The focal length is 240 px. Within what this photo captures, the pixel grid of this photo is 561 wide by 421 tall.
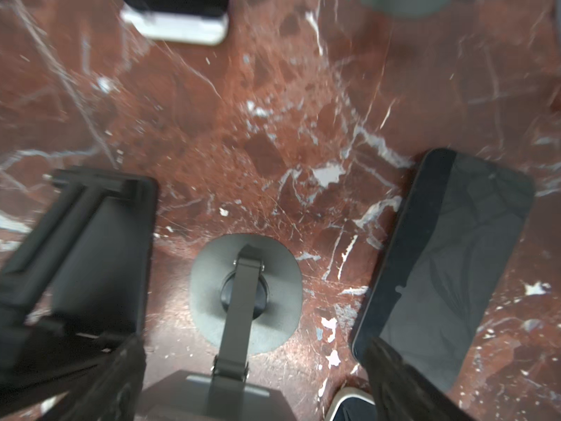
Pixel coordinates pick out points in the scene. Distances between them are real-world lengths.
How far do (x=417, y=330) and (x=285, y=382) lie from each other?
98 millimetres

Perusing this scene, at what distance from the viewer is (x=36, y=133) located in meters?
0.158

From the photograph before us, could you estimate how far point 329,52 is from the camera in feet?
0.556

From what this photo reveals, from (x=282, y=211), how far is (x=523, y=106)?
17.1cm

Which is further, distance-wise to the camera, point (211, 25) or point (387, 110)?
point (387, 110)

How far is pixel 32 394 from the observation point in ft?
0.262

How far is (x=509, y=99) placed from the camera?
0.178 m

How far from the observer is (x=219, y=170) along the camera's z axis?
168 mm

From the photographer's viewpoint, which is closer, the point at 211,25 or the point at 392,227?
the point at 211,25

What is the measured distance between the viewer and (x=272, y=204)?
171mm

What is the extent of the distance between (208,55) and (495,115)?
0.198m

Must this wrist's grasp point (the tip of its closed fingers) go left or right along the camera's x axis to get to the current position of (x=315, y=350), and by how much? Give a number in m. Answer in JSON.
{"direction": "right", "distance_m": 0.037}

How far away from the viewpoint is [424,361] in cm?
17.6

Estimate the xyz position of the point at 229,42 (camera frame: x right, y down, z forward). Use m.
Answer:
(-0.037, -0.111, 0.165)

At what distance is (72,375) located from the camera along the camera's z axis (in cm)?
10.0

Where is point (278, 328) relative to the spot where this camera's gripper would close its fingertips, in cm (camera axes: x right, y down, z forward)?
(1.1, 3.0, 8.1)

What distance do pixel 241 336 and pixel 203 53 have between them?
6.95 inches

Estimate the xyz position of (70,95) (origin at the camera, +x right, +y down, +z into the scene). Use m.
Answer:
(-0.156, -0.080, 0.159)

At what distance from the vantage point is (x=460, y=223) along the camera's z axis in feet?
0.564

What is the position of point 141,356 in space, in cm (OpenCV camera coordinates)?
(-5.3, 5.2, 8.4)

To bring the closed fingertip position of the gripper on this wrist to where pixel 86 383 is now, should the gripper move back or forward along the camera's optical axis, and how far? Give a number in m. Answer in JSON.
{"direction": "back", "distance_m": 0.030}

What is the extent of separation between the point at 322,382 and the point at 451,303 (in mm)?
102

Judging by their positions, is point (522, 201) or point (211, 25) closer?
point (211, 25)

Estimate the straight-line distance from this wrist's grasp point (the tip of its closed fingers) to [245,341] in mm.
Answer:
40

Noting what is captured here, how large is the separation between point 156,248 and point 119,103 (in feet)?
0.342
